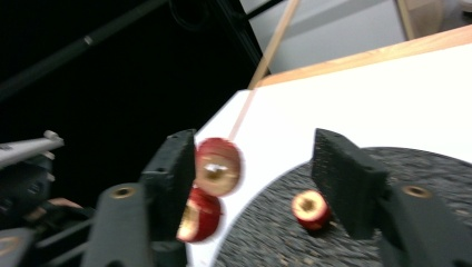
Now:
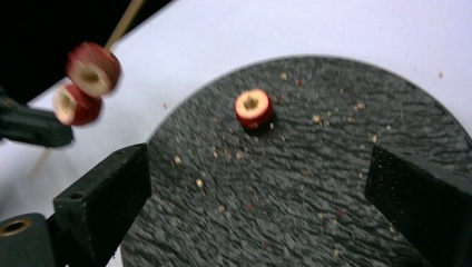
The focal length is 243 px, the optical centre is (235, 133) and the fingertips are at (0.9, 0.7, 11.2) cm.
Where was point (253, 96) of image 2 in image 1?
[309, 197]
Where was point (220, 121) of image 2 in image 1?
[281, 226]
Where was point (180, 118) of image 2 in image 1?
[243, 227]
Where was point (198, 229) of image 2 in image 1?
out of view
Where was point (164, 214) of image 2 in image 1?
out of view
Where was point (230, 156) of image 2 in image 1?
[301, 263]
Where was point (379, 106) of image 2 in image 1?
[438, 187]
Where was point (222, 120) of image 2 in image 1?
[282, 224]
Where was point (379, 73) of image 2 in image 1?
[427, 156]
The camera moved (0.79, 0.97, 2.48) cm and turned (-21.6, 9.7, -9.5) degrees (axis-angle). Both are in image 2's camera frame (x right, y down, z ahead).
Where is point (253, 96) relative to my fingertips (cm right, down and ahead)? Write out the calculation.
In image 1: (309, 197)
Lens distortion: small
Without the rotation = (309, 197) rotated by (21.6, -9.7, 9.5) degrees = (261, 111)
Disparity in y = 111 - 96 = 15 px
Pixels from centre = 111 - 133 = -22 px
Depth = (focal length * move down - pixels from centre * move ahead) / disparity = (243 * 0.97 - (-22) * 2.48) / 15 = (235.71 - (-54.56)) / 15 = 290.27 / 15 = 19.4 cm
Right of the camera = (x - centre x) * depth / focal length = (253 - 235) * 19.4 / 243 = 1.4 cm
Down from the camera = (y - centre y) * depth / focal length = (96 - 133) * 19.4 / 243 = -3.0 cm
From the fingertips = (right, down, depth) - fingertips = (1.4, -3.0, 19.4) - (0.9, 0.7, 11.2) = (0.5, -3.7, 8.2) cm
Between the fingers? no
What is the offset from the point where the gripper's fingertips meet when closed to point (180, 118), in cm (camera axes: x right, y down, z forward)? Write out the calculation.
In image 1: (243, 227)
Lens distortion: small, but the parallax is too slight for a reliable depth
Depth ~ 21.2 cm
Right of the camera = (x - centre x) * depth / focal length = (180 - 235) * 21.2 / 243 = -4.8 cm
Down from the camera = (y - centre y) * depth / focal length = (118 - 133) * 21.2 / 243 = -1.3 cm
From the fingertips = (right, down, depth) - fingertips = (-4.8, -1.3, 21.2) - (0.9, 0.7, 11.2) = (-5.7, -2.0, 10.0) cm
Between the fingers? no
